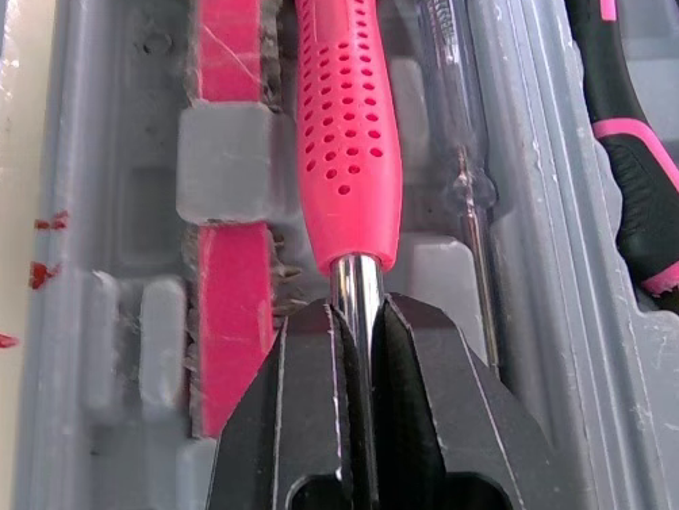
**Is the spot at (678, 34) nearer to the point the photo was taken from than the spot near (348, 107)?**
nope

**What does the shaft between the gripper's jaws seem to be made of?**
It seems to be made of shiny metal.

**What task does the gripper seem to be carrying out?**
Gripping a tool at a tool case

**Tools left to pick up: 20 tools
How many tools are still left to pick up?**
20 tools

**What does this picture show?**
A dark gripper holds the metal shaft of a pink-handled tool over a grey molded tool case with other tools in it.

